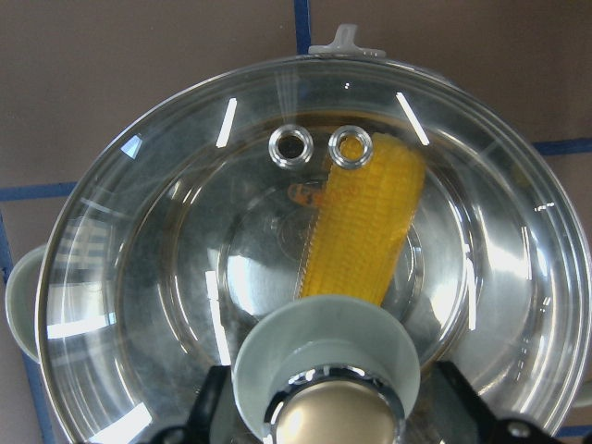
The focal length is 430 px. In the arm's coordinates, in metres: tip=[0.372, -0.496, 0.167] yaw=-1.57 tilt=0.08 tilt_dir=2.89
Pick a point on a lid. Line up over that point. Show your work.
Lid: at (179, 242)
Going straight down, the gripper lands at: (330, 379)
Offset right in the image ≈ -0.078 m
Offset up in the image ≈ 0.035 m
Image right, in the arm's axes = (cos(yaw), sin(yaw)) = (cos(-1.57), sin(-1.57)) = (0.001, -1.000)
Image up, in the arm's axes = (-sin(yaw), cos(yaw)) = (1.000, 0.001)
Move = offset right × image right + offset up × image up = -0.078 × (0.001, -1.000) + 0.035 × (1.000, 0.001) = (0.035, 0.078) m
Target = tip + move = (0.372, -0.496) + (0.035, 0.078) = (0.407, -0.418) m
Distance to move = √(0.035² + 0.078²) = 0.085 m
Lined up before moving (within 0.02 m)? 0.085 ≥ 0.02, so no
